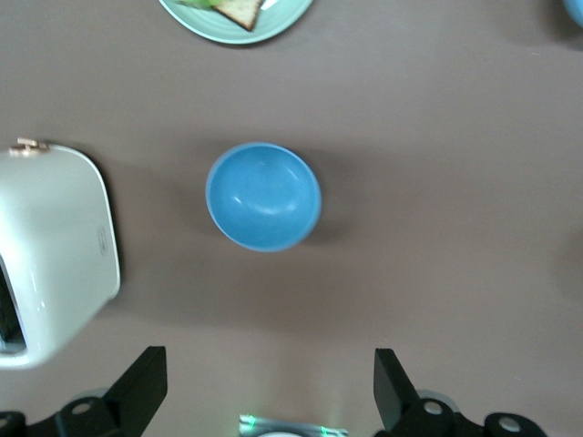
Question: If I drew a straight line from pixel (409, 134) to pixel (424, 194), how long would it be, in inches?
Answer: Around 3.3 inches.

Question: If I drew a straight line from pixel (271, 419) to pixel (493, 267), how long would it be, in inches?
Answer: Around 18.2 inches.

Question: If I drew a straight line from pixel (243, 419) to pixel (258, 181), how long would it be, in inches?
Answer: Around 18.2 inches.

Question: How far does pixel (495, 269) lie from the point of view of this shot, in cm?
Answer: 50.6 centimeters or so.

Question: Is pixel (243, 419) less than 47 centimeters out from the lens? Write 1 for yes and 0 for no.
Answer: 0

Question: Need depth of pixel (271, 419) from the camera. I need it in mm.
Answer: Maybe 643 millimeters.

